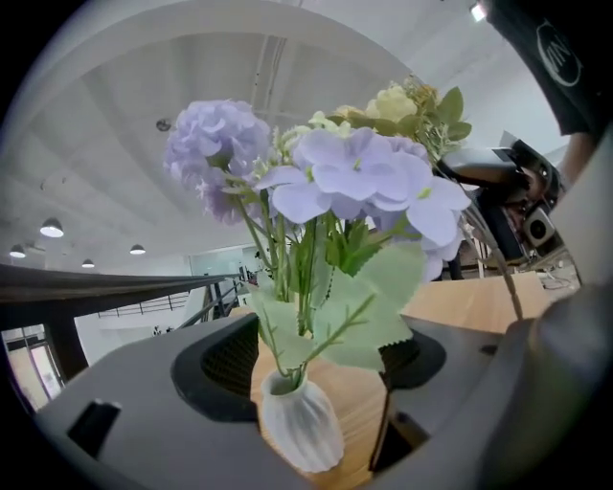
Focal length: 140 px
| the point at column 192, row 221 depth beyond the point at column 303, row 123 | 1.74 metres |
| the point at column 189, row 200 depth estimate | 3.43 metres |
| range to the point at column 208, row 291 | 4.40 metres |
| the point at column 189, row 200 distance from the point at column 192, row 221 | 0.88 metres |
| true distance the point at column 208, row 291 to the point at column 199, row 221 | 2.46 metres |
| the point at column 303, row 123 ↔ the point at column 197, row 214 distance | 4.13 metres |
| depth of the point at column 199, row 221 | 4.17 metres |
